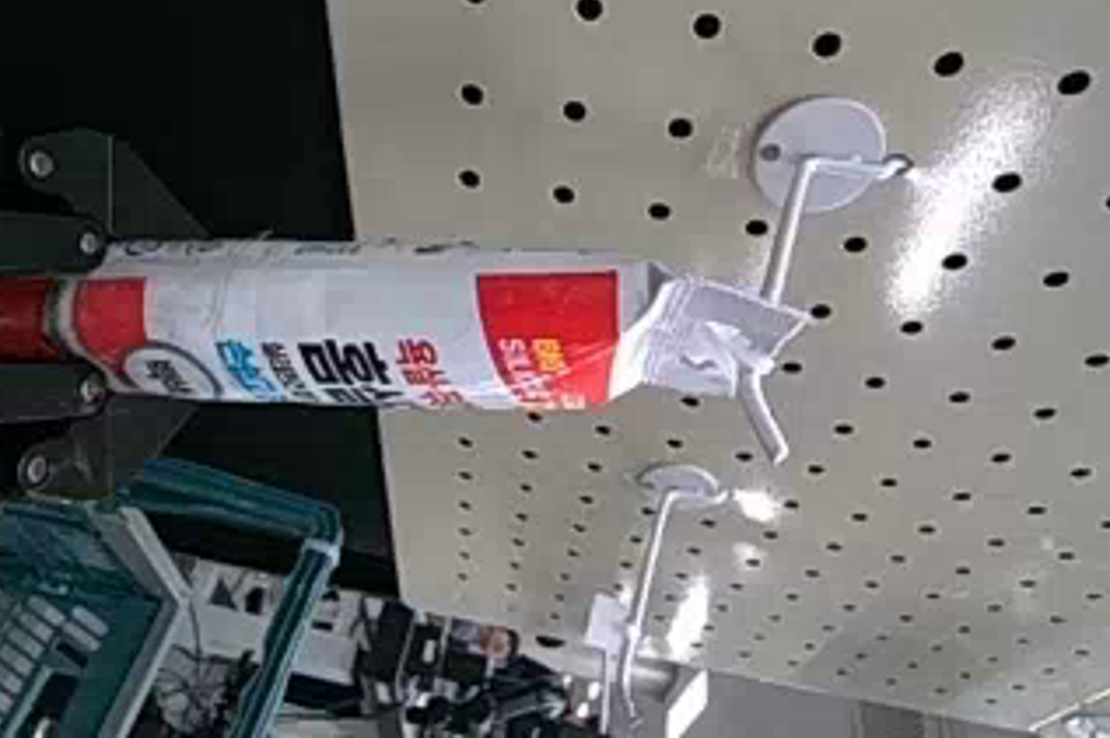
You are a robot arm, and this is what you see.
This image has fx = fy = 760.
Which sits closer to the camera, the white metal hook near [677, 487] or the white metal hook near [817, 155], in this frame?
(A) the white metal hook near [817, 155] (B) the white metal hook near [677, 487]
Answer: A
